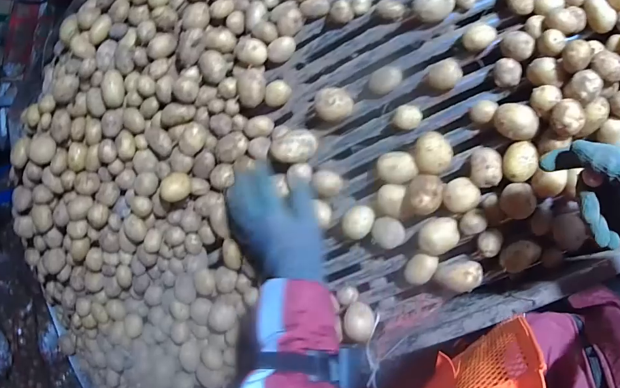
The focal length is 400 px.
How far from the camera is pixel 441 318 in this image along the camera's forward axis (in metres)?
0.481

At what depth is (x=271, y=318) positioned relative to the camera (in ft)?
1.396

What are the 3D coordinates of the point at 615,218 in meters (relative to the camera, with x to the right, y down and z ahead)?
(0.276, 0.019, 0.289)

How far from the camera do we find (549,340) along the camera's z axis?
1.030 ft

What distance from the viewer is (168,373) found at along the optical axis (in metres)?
0.691

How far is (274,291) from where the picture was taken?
445 mm

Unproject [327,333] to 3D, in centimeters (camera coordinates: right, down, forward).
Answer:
(1.6, 15.8, 44.1)

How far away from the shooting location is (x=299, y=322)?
0.411 metres

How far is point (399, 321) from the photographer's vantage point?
530mm

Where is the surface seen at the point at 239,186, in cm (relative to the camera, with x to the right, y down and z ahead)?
(-10.0, -1.1, 56.5)

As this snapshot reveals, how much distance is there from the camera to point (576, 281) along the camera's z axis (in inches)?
15.51

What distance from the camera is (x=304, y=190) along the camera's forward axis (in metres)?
0.534
